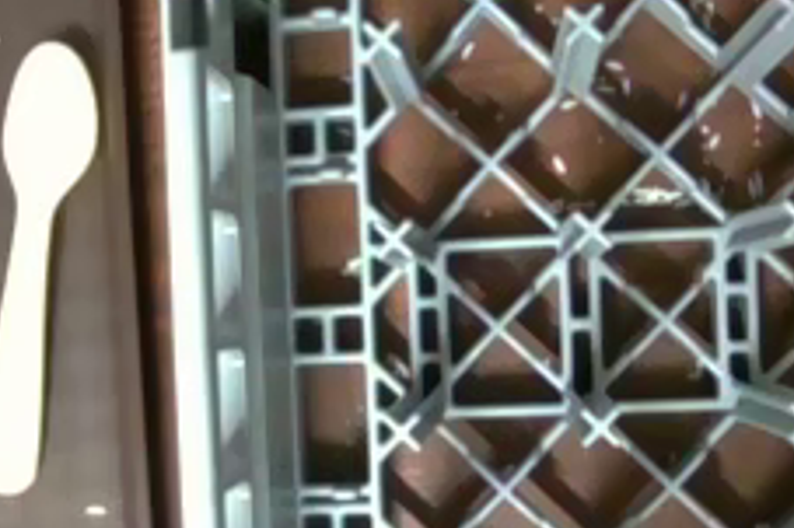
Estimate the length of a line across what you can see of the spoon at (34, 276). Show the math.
Physical span: about 16.2 cm
Edges: (10, 495), (60, 43)
Span in the image = sqrt((60 - 10)^2 + (495 - 43)^2) = 455 px
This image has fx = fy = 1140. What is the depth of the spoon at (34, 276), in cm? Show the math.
Distance = focal length * physical span / span in the image = 1140 * 16.2 / 455 = 40.6 cm
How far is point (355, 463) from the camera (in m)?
0.392
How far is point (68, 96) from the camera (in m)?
0.400
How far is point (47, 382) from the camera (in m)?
0.411
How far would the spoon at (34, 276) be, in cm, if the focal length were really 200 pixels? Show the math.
Distance = focal length * physical span / span in the image = 200 * 16.2 / 455 = 7.1 cm
